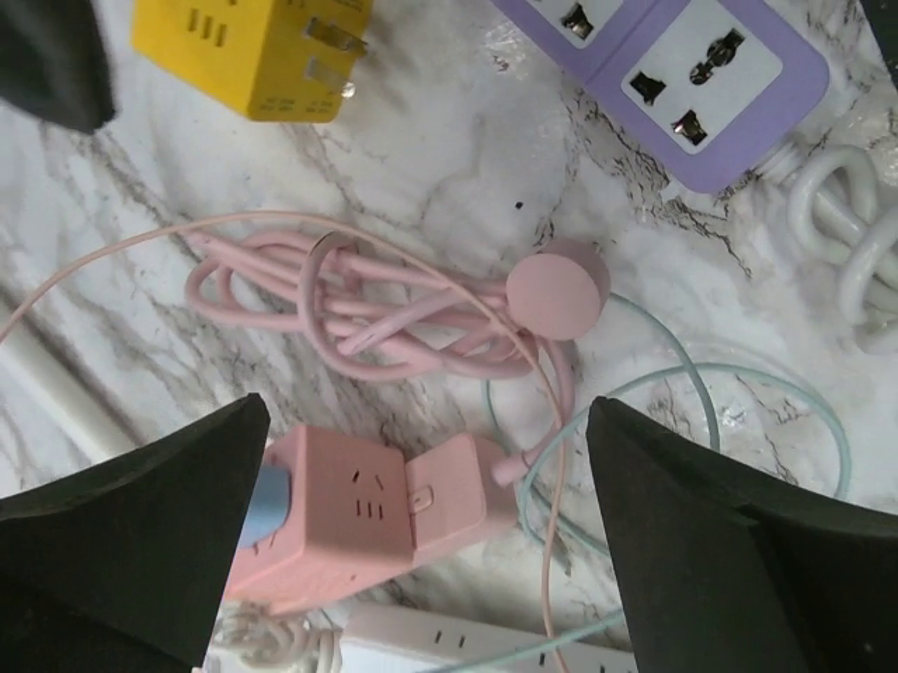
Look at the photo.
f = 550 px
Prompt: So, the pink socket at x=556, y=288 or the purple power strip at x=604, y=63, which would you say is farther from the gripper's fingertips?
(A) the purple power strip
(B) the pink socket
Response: (A) the purple power strip

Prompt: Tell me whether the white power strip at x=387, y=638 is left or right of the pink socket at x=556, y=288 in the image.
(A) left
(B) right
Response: (A) left

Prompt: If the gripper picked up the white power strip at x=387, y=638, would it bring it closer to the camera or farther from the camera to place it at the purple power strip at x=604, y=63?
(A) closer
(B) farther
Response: (A) closer

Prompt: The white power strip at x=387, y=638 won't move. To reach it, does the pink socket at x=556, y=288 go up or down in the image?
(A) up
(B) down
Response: (B) down

